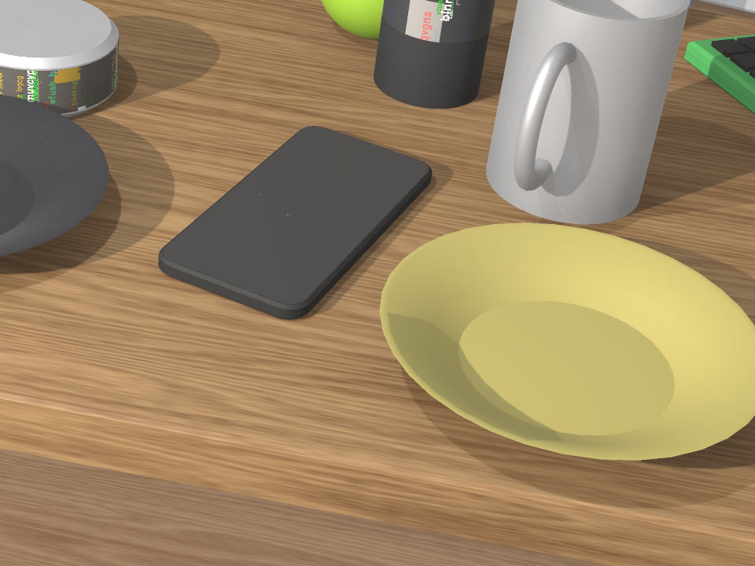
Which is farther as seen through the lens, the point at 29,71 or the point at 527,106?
the point at 29,71

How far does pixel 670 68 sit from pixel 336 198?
17.2 cm

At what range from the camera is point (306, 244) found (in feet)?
2.350

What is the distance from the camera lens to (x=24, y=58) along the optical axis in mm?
775

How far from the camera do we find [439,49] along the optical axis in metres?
0.838

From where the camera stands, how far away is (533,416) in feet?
2.099

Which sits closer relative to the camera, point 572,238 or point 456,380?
point 456,380

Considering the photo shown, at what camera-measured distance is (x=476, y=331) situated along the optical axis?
26.93 inches

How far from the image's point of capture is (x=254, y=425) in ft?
2.033

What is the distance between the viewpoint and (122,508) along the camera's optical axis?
6.333ft

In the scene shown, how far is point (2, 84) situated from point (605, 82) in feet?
0.974

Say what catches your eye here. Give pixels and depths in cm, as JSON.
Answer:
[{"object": "plate", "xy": [572, 340], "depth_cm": 68.7}]

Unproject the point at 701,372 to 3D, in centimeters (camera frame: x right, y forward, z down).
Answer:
(13.9, 67.1, 3.8)

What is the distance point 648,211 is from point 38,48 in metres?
0.318

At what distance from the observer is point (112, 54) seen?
2.638 feet

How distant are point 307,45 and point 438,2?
0.109 meters

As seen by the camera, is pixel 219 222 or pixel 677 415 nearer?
pixel 677 415

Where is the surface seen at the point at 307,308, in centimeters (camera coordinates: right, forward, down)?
(-3.1, 68.1, 1.1)
